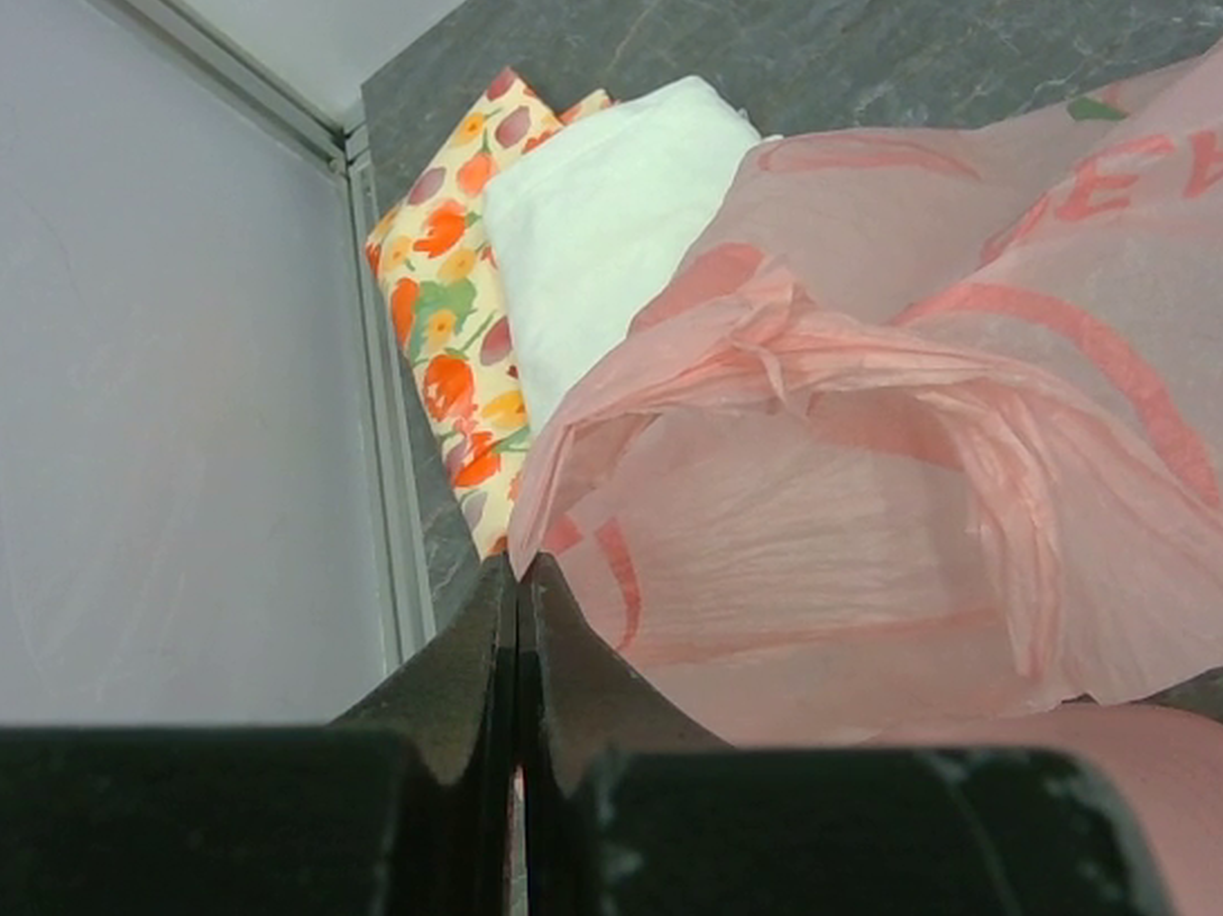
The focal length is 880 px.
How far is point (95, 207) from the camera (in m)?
0.52
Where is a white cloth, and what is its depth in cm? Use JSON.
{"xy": [595, 221], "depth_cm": 43.9}
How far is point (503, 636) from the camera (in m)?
0.10
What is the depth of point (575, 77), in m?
0.56
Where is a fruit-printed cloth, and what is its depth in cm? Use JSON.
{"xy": [431, 257], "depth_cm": 53.7}
